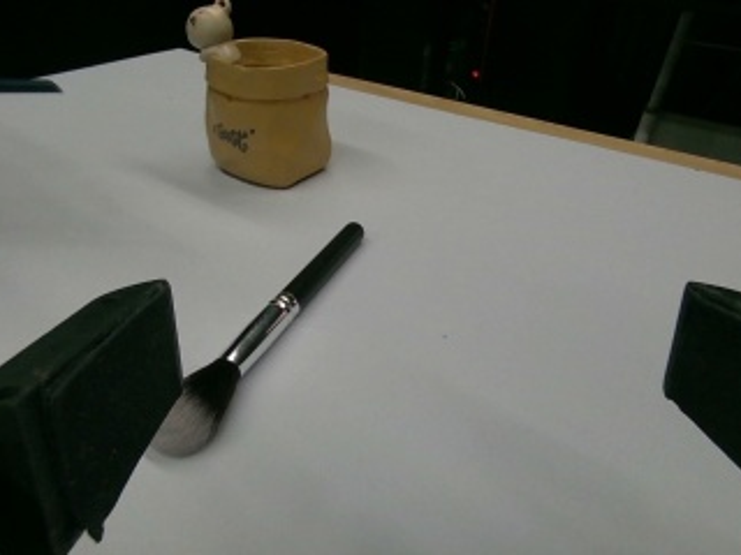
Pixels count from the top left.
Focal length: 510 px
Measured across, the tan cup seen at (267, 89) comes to 3 in.
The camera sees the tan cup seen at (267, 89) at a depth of 11 in.
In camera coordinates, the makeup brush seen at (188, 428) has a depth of 6 in.
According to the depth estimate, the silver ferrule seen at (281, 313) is 8 in from the camera.
